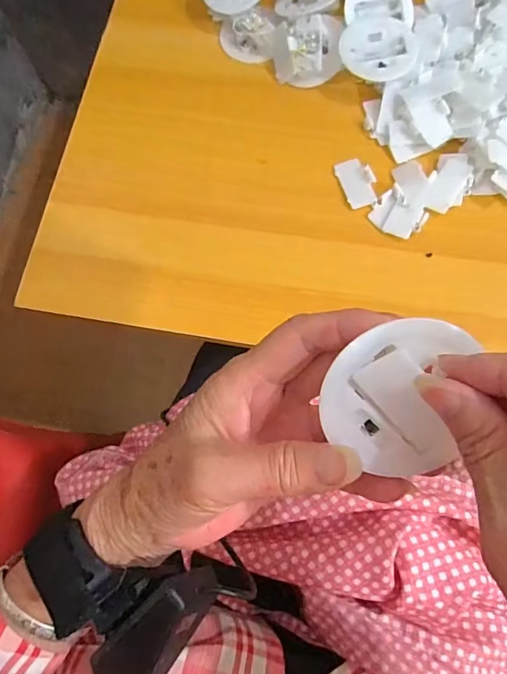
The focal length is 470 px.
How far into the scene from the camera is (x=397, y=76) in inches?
16.05

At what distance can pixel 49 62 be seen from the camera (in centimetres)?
96.6

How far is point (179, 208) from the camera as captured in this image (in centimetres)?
41.9

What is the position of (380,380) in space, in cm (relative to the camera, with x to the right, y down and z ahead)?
(4.8, 1.6, 17.9)

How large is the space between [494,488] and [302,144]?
1.163ft

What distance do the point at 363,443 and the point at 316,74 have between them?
1.207ft

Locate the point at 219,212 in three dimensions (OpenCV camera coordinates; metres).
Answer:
(-0.030, -0.110, 0.417)

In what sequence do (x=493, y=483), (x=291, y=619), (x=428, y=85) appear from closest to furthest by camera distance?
(x=493, y=483)
(x=291, y=619)
(x=428, y=85)

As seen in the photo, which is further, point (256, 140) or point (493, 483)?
point (256, 140)

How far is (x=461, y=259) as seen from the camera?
390 mm

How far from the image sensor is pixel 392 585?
300 mm

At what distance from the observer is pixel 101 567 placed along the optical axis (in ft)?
0.736

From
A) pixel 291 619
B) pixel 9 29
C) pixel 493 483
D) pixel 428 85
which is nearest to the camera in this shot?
pixel 493 483

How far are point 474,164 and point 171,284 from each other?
0.273m

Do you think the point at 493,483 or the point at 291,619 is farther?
the point at 291,619

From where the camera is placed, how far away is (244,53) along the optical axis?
453 mm

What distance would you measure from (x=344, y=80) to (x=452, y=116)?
104 millimetres

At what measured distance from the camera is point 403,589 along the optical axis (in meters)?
0.300

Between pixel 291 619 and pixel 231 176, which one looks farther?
pixel 231 176

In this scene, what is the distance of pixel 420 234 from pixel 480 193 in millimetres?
66

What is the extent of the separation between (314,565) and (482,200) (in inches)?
12.50

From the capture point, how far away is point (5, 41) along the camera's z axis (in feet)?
2.939

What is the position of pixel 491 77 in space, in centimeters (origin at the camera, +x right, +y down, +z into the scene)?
(19.8, -21.6, 39.3)
